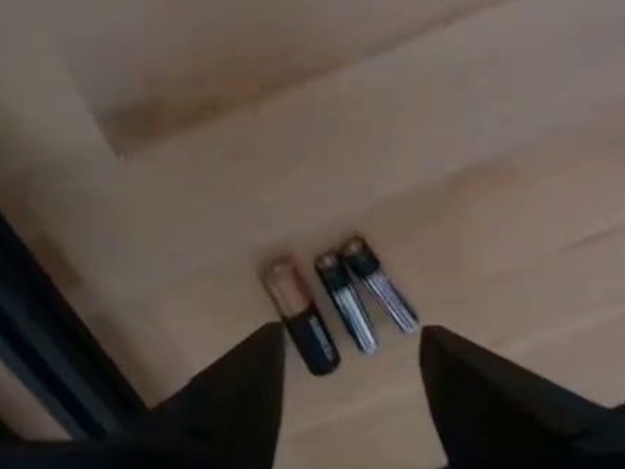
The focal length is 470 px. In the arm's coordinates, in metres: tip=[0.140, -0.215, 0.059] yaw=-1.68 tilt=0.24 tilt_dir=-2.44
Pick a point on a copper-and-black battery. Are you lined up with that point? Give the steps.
Copper-and-black battery: pixel (283, 281)
Where the gripper would land: (304, 227)
Error right in the image ≈ -0.009 m
Error up in the image ≈ -0.018 m
Image right, in the arm's axes = (cos(yaw), sin(yaw)) = (cos(-1.68), sin(-1.68)) = (-0.109, -0.994)
Image up, in the arm's axes = (-sin(yaw), cos(yaw)) = (0.994, -0.109)
Move = error right × image right + error up × image up = -0.009 × (-0.109, -0.994) + (-0.018) × (0.994, -0.109) = (-0.017, 0.011) m
Goal = tip + move = (0.140, -0.215) + (-0.017, 0.011) = (0.123, -0.204) m
Length of the move = √((-0.017)² + 0.011²) = 0.02025 m
Lined up (within 0.02 m)? 0.02025 ≥ 0.02, so no
